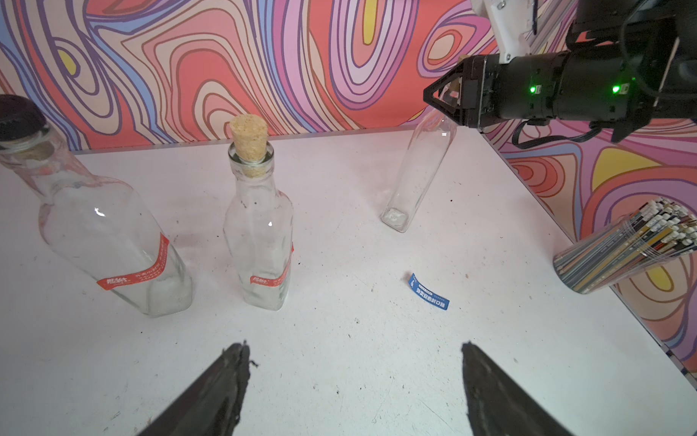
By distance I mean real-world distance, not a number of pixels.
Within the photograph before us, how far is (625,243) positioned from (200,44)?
758mm

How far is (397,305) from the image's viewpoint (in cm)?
41.4

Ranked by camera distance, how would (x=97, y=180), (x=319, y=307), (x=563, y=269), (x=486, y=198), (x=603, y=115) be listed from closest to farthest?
1. (x=97, y=180)
2. (x=603, y=115)
3. (x=319, y=307)
4. (x=563, y=269)
5. (x=486, y=198)

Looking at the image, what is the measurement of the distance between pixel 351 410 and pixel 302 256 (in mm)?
212

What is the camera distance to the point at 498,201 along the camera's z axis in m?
0.600

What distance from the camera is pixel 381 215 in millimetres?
506

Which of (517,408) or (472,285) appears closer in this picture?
(517,408)

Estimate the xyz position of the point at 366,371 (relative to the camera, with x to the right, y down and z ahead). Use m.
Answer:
(0.026, 0.198, 0.355)

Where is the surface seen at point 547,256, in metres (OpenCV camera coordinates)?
(0.420, 0.077, 0.536)

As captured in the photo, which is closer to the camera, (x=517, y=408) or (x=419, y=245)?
(x=517, y=408)

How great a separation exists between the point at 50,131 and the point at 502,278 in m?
0.594

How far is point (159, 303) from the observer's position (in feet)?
1.010

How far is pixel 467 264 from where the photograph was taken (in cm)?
48.6

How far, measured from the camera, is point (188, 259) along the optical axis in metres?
0.386

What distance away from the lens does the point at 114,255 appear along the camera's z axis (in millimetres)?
215

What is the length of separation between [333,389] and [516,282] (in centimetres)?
38.3

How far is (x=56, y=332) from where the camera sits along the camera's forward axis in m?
0.308

